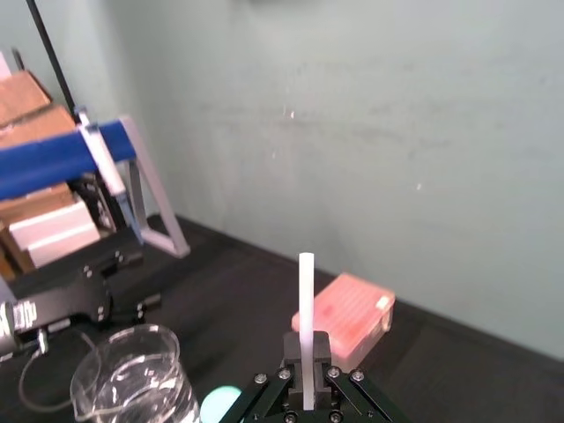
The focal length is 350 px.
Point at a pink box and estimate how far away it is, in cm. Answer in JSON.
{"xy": [353, 307], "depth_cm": 44.0}
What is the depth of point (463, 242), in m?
0.710
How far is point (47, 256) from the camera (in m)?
1.543
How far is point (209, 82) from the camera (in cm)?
99.2
